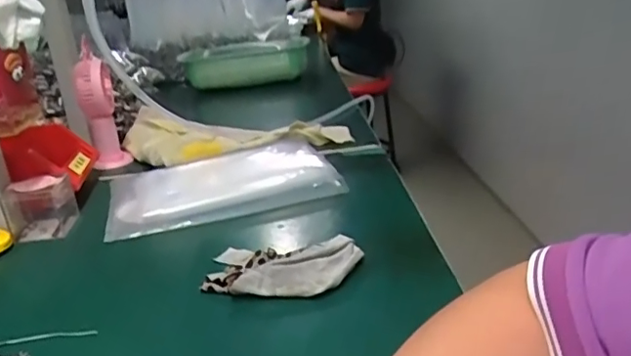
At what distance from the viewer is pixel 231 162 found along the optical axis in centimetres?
69.9

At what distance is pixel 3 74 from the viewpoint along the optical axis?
53.1 cm

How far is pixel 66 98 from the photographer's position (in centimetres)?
87.1

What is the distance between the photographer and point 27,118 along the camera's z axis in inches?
22.24

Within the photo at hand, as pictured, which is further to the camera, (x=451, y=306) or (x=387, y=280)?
(x=387, y=280)

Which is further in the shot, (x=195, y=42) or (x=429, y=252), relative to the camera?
(x=195, y=42)

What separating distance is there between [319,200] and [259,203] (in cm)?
6.7

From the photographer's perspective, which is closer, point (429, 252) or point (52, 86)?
point (429, 252)

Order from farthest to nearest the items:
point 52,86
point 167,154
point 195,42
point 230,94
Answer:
point 195,42, point 230,94, point 52,86, point 167,154

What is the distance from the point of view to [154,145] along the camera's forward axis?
2.513ft

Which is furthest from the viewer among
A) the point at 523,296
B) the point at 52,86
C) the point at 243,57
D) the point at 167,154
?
the point at 243,57

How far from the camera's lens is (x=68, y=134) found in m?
0.735

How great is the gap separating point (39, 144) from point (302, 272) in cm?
47.6

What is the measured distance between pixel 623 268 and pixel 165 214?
0.456 meters

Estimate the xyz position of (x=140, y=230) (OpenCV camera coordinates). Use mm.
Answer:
(-183, 54, 579)

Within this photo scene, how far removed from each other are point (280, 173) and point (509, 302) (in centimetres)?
37.6

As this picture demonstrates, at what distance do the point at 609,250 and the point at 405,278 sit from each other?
0.700 ft

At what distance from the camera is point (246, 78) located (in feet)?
4.225

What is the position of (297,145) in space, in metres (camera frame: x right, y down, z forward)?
(-0.024, -0.044, 0.742)

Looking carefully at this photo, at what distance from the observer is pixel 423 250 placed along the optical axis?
501 mm

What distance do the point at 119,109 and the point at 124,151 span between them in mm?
100

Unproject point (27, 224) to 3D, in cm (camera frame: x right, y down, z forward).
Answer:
(-32.3, 5.2, 62.5)

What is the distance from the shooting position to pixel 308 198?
62.4 centimetres
